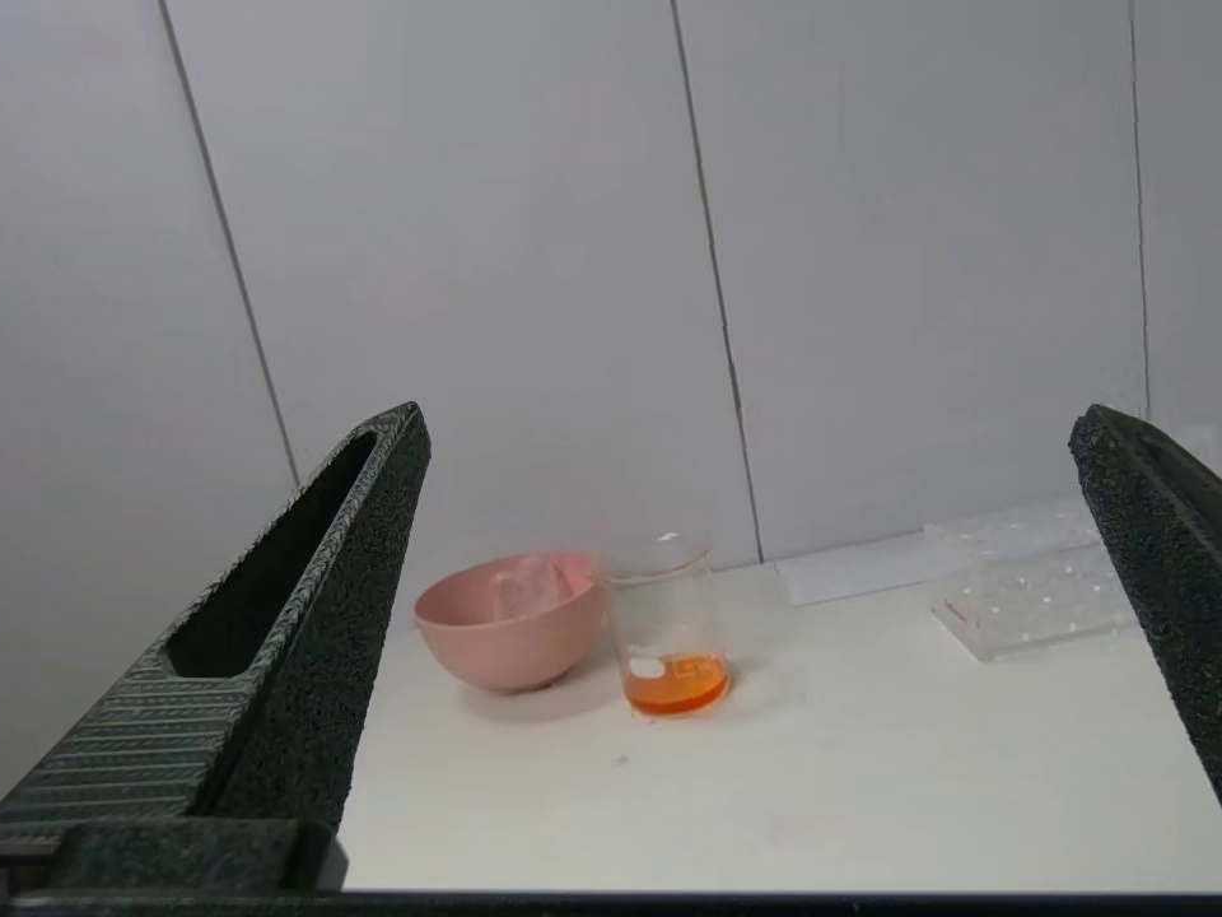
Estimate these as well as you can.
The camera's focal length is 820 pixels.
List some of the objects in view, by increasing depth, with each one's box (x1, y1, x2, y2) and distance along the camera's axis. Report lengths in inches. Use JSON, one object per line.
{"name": "glass beaker", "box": [600, 532, 729, 716], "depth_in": 20.8}
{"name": "clear plastic tray", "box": [932, 540, 1137, 662], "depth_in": 21.4}
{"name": "pink bowl", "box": [414, 551, 607, 692], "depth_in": 25.3}
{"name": "translucent crumpled plastic", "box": [490, 554, 573, 620], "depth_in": 27.2}

